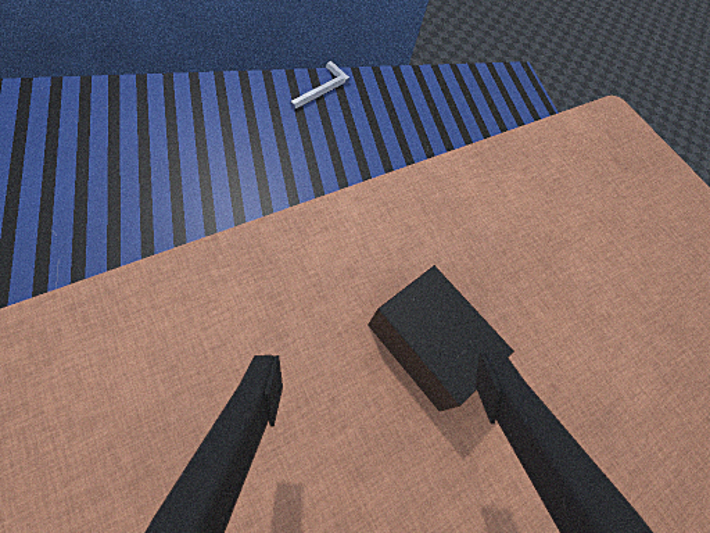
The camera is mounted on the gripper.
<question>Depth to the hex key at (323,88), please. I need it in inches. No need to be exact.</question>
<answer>Somewhere near 13 in.</answer>
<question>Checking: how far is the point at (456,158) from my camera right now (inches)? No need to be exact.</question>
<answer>13 in or so.</answer>
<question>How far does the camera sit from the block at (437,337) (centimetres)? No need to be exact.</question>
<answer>About 22 cm from the camera.</answer>
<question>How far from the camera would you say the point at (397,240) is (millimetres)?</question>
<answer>About 280 mm.</answer>
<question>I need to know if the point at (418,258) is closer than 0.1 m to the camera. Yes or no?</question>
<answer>no</answer>
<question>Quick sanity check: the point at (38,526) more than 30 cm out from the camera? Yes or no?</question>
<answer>no</answer>
